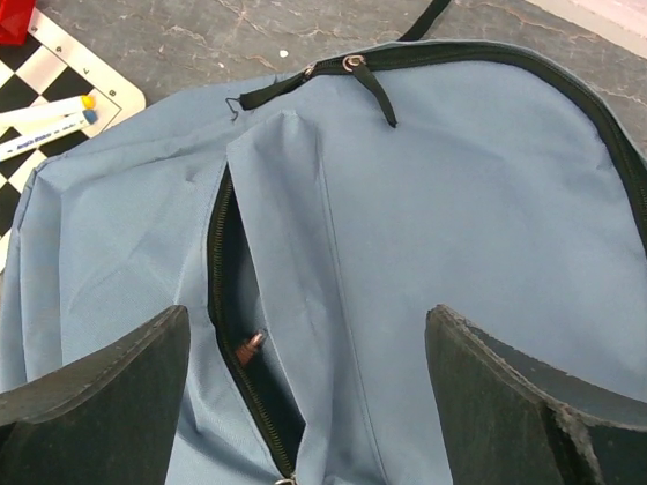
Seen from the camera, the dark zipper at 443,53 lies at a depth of 307 mm.
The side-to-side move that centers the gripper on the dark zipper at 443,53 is 82 mm to the right.
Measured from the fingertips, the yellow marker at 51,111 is 396 mm away.
